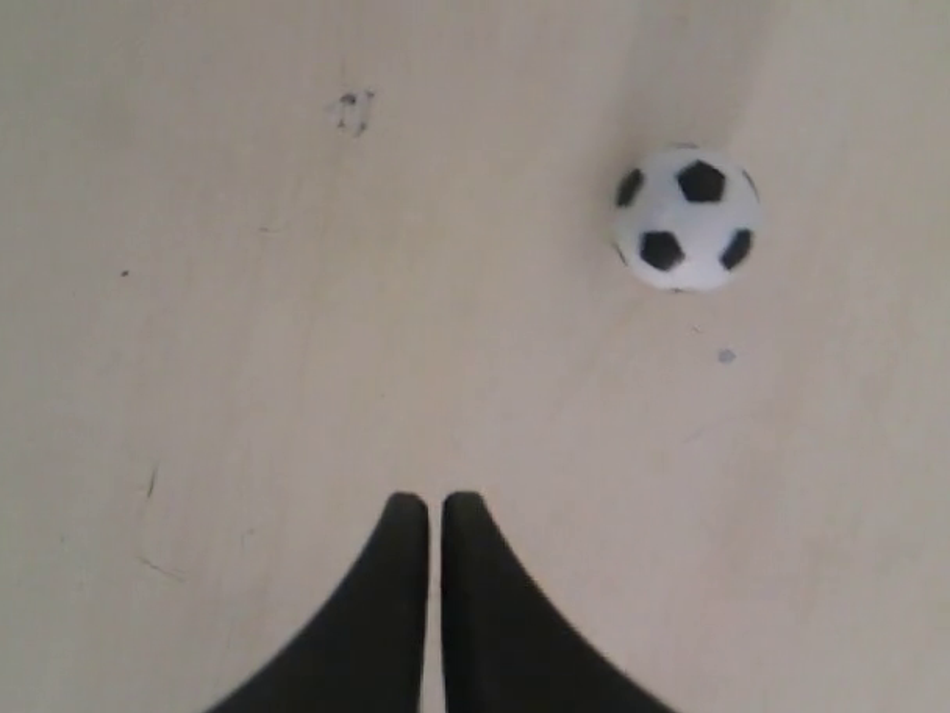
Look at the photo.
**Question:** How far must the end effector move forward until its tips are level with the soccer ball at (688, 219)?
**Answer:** The approach-axis offset between the TCP and the soccer ball at (688, 219) is 75 mm.

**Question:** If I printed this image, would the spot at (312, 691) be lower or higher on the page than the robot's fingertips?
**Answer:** The spot at (312, 691) is lower in the image.

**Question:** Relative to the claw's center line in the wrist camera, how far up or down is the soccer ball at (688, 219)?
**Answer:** To bring the jaws onto the soccer ball at (688, 219) vertically in the wrist view, the gripper should travel 36 mm up.

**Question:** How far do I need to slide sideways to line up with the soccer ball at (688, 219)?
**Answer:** The left/right gap between the gripper fingers and the soccer ball at (688, 219) measures 57 mm right.

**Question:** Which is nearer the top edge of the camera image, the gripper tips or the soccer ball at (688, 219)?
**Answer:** The soccer ball at (688, 219) is nearer the top of the camera image than the gripper tips.

